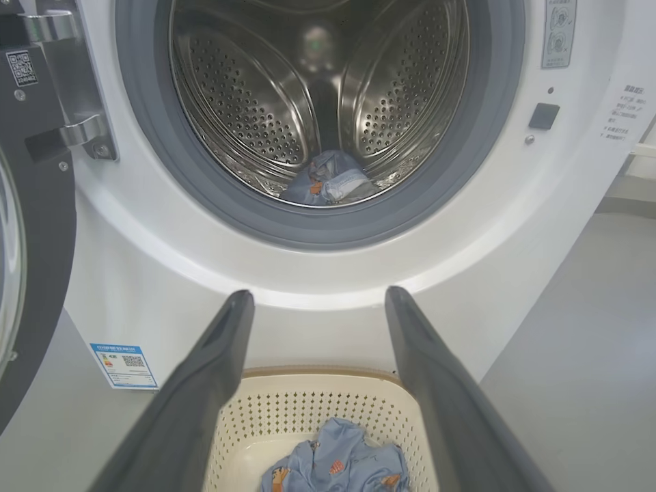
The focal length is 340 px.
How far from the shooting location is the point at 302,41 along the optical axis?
0.478 m

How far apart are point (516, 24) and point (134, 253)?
39.2cm

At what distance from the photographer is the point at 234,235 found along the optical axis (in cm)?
35.2

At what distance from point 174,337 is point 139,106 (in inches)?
10.75

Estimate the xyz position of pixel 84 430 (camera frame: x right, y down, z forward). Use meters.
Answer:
(-0.343, 0.261, 0.462)

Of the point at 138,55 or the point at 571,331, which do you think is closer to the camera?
the point at 138,55

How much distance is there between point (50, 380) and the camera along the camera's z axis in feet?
1.631

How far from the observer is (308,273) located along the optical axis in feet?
1.277

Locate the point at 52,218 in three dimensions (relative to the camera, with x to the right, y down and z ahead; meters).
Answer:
(-0.202, -0.020, 0.239)

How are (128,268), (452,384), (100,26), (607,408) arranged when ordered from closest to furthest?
(452,384) < (100,26) < (128,268) < (607,408)

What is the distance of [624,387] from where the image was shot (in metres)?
0.587

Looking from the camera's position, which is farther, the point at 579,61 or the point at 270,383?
the point at 270,383

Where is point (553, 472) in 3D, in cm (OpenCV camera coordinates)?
(32.2, 32.5, 46.8)

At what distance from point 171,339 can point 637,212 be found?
152.4cm

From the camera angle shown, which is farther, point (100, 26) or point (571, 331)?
point (571, 331)

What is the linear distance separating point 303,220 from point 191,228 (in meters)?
0.116

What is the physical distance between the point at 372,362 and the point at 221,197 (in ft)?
1.005

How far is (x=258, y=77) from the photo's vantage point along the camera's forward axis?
0.504m

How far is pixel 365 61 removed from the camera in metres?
0.505

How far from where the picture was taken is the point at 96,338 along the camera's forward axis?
1.331 ft

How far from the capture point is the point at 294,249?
0.369 meters

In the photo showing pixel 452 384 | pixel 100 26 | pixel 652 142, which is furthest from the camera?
pixel 652 142

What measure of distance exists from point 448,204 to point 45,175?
1.132 feet
